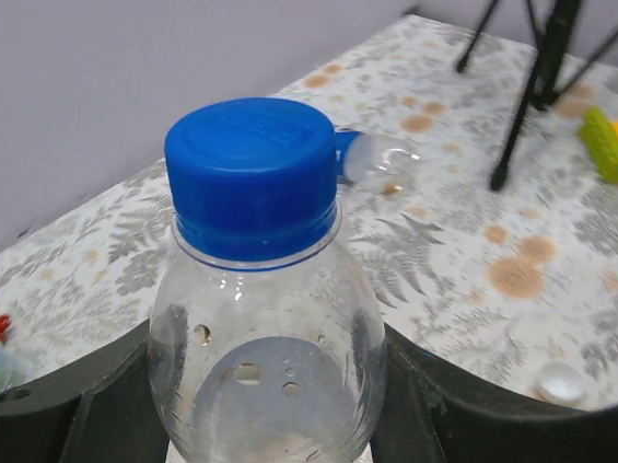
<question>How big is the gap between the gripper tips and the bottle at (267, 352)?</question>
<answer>approx 2.6 inches</answer>
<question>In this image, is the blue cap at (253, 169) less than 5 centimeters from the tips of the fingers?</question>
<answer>No.</answer>
